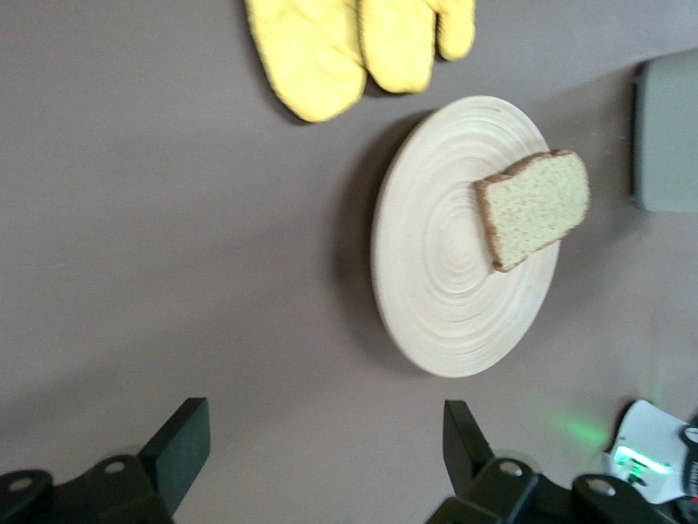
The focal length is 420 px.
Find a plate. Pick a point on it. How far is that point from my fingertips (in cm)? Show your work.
Where the fingertips would meet: at (325, 426), depth ≈ 16.4 cm
Plate: at (456, 313), depth ≈ 47.3 cm
Ahead = object depth − fingertip depth = 47.3 − 16.4 = 30.9 cm
Right of the fingertips ≈ 12.7 cm
Down from the fingertips ≈ -1.0 cm
Straight-line distance = √(ahead² + right² + down²) = √(30.9² + 12.7² + (-1.0)²) = 33.4 cm
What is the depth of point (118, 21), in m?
0.27
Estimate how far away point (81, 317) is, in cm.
28.7
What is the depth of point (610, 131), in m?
0.65
